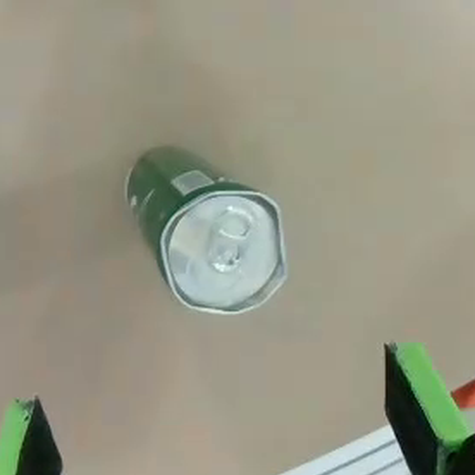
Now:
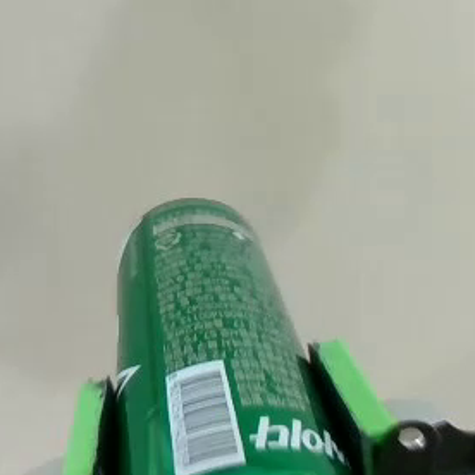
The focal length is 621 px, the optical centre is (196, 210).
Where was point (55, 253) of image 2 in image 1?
[23, 240]
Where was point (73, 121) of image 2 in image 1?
[27, 116]
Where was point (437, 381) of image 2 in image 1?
[394, 327]
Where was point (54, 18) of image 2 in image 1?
[2, 29]
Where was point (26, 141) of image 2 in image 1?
out of view
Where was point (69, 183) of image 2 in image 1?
[29, 172]
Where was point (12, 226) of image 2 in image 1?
out of view
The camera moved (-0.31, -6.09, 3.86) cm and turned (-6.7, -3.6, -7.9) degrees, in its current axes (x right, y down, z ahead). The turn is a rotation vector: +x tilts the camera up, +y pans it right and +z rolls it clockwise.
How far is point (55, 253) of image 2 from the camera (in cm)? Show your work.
Same point in image 1: (23, 240)
Lens distortion: small
Without the rotation = (23, 240) rotated by (6.7, 3.6, 7.9) degrees = (66, 146)
Shift in y = 146 − 253 = -107 px
Pixels from centre = 146 − 210 = -64 px
Depth = (focal length × move down − pixels from centre × move ahead) / shift = (621 × (-6.09) − (-64) × 3.86) / (-107) = (-3781.89 − (-247.04)) / (-107) = -3534.85 / (-107) = 33.0 cm
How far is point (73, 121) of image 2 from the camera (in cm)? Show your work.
Same point in image 1: (27, 116)
Lens distortion: too large to triangulate
Depth ≈ 30.2 cm
